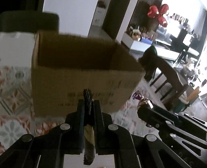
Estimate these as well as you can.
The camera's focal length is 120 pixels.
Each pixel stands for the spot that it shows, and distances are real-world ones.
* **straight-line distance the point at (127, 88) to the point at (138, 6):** 252.4 centimeters
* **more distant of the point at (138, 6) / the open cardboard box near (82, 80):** the point at (138, 6)
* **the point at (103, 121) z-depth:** 9.1 centimeters
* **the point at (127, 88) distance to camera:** 27.5 centimeters
